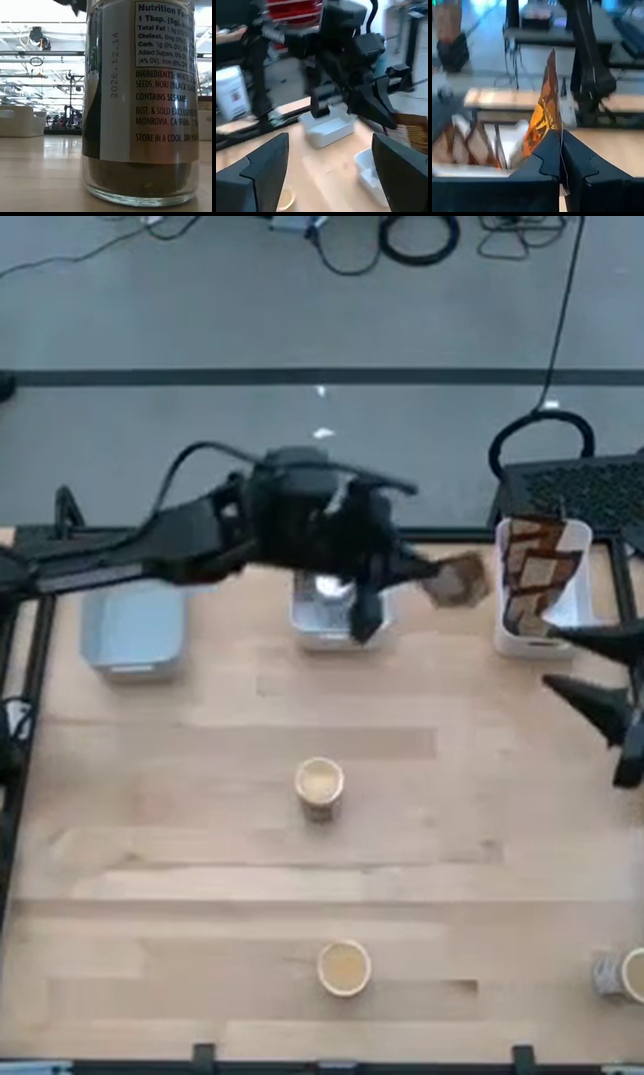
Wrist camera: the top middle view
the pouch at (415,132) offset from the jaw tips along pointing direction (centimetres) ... 12.9
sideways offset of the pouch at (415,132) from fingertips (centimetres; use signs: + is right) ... 12.6
